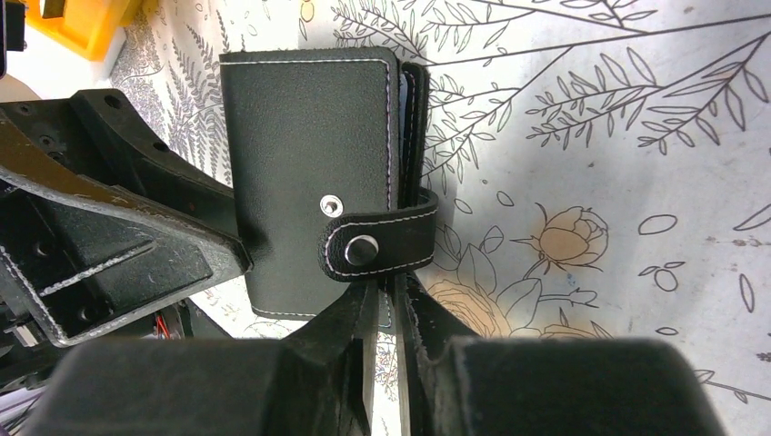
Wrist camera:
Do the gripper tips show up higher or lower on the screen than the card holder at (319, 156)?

Lower

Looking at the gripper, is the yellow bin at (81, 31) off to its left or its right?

left

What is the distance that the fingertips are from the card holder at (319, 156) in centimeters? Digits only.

4.9

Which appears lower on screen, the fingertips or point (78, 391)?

Point (78, 391)

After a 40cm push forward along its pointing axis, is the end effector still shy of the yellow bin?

No

